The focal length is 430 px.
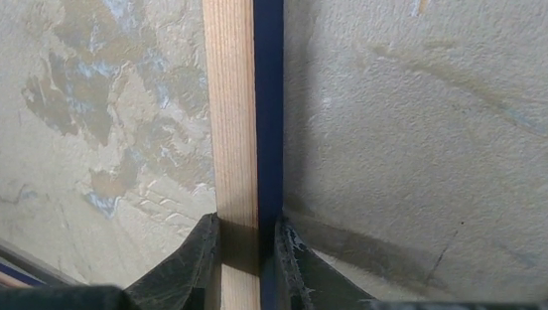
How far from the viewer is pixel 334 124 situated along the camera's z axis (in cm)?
12.6

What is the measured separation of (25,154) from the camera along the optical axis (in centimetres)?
22.1

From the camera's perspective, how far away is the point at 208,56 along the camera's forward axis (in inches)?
4.72

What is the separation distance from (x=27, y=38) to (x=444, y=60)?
0.556 ft

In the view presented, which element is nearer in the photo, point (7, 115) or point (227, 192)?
point (227, 192)

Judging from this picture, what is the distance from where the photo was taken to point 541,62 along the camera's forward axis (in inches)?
3.75

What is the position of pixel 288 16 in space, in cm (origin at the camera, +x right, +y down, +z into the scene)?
(0.4, -3.8, 12.0)

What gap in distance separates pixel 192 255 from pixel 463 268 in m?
0.077

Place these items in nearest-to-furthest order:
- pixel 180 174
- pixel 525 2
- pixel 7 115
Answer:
pixel 525 2 < pixel 180 174 < pixel 7 115

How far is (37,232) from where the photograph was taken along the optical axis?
9.94 inches

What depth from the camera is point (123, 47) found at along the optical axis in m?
0.155

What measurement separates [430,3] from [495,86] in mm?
25

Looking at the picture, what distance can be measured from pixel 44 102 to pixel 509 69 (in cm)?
18.7

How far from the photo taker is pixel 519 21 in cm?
9.4

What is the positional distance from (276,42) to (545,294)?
98 mm

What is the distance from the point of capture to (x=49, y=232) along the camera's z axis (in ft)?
0.801

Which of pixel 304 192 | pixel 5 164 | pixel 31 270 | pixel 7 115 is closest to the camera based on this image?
pixel 304 192

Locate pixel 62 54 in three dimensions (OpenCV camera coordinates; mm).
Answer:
(-88, -42, 174)

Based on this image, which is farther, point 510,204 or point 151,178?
point 151,178

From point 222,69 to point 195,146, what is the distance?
0.151 feet

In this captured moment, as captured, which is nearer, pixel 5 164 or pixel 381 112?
pixel 381 112

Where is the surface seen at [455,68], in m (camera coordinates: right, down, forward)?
(0.043, -0.021, 0.104)

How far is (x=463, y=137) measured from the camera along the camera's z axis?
110 millimetres
